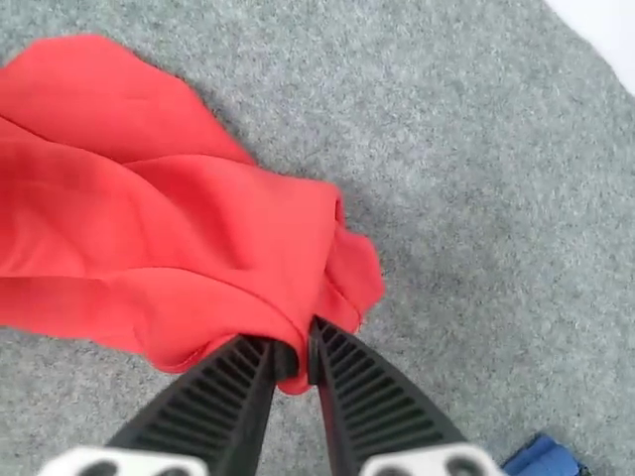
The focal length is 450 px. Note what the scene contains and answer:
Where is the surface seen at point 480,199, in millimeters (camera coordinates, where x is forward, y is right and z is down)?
(297, 102, -26)

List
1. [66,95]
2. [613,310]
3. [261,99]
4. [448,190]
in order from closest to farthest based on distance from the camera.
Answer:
[66,95]
[261,99]
[448,190]
[613,310]

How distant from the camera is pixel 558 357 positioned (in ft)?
1.04

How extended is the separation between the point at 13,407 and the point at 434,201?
0.852 ft

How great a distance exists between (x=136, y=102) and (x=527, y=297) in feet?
0.88

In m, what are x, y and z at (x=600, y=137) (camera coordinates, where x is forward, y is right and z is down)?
(0.325, 0.198, -0.073)

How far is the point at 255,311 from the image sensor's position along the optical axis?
0.427 feet

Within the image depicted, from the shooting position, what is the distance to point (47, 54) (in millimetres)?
204

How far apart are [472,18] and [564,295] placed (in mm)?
199

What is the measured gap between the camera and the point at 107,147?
0.662 feet

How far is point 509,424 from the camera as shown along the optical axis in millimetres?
305

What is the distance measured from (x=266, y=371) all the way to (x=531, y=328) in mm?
253

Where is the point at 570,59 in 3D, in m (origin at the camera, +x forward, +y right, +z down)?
(0.316, 0.171, -0.126)

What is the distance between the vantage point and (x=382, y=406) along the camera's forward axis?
0.09m

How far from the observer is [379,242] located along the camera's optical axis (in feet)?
0.91

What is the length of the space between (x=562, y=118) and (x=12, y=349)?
362 millimetres

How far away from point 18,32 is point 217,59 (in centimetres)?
9.8

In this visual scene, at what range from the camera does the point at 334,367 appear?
0.352 ft

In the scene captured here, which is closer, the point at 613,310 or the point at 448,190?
the point at 448,190

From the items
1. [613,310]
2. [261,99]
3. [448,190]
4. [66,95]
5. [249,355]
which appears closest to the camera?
[249,355]

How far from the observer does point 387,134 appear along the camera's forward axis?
0.28m

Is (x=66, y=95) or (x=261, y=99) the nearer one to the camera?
(x=66, y=95)

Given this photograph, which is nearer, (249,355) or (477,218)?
(249,355)
